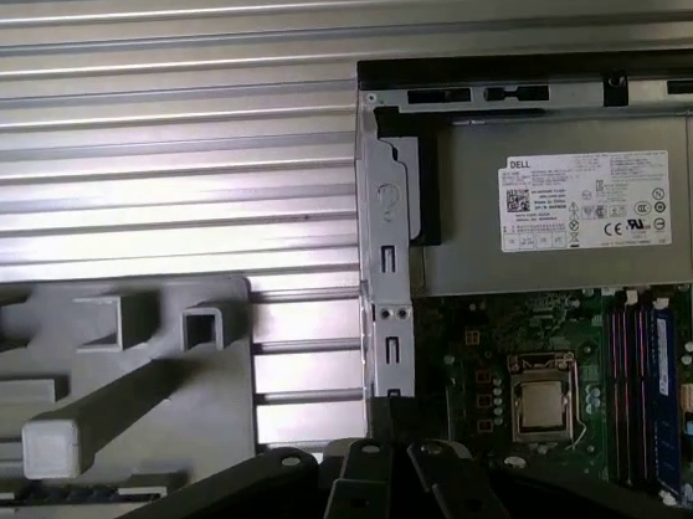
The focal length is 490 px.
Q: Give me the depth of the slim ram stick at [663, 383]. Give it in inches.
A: approximately 13.4 in
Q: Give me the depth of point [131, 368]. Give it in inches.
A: approximately 14.6 in
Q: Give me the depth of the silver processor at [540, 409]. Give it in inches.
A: approximately 14.1 in
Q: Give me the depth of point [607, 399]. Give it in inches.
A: approximately 14.2 in
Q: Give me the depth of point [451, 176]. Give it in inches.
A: approximately 8.6 in
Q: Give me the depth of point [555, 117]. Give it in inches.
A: approximately 8.5 in
